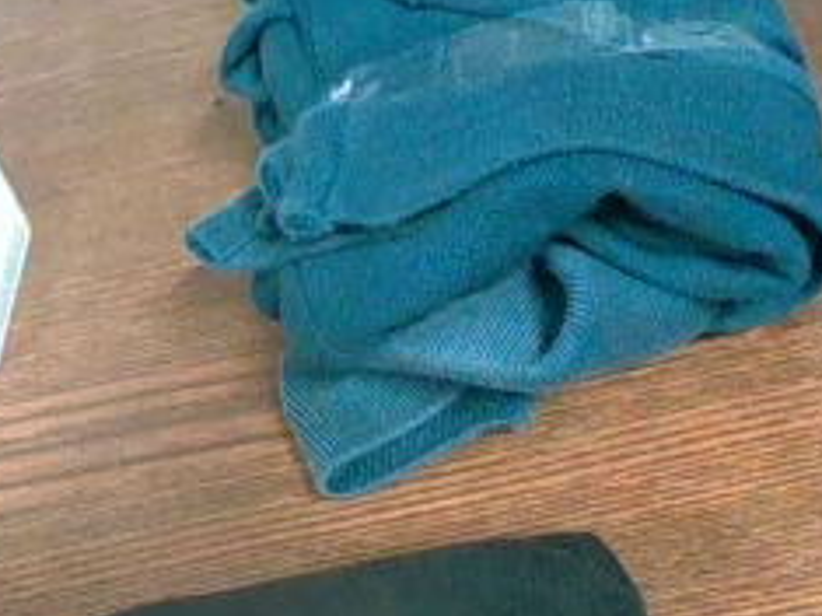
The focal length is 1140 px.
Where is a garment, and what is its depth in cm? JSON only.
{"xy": [543, 204], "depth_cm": 22.3}
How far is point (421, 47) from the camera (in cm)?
25.6
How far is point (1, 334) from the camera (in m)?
0.31
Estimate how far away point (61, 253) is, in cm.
32.3
